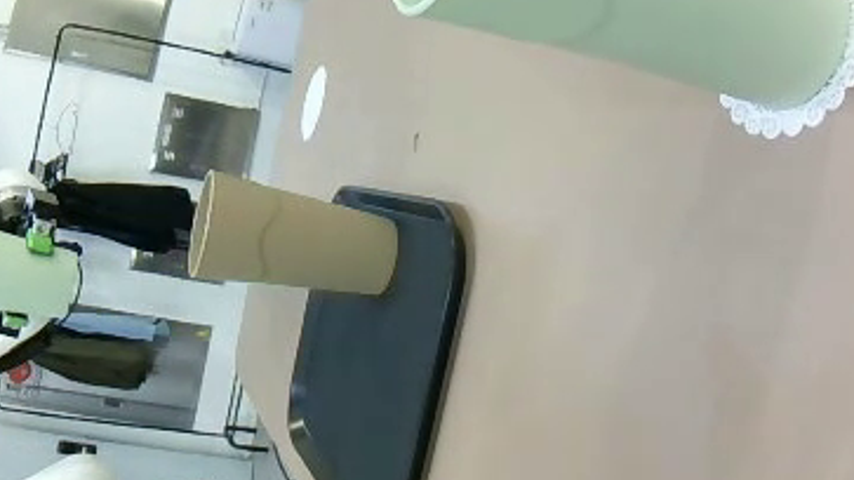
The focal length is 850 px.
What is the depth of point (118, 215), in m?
4.109
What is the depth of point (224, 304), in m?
4.569
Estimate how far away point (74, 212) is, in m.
4.057
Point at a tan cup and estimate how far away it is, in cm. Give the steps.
Pixel: (257, 231)
Edge pixels: (195, 224), (397, 243)
Apparent span = sqrt((397 - 195)^2 + (243 - 224)^2) = 203 px
True span ≈ 16.4 cm
Distance from the camera = focal length * true span / apparent span = 850 * 16.4 / 203 = 68.7 cm
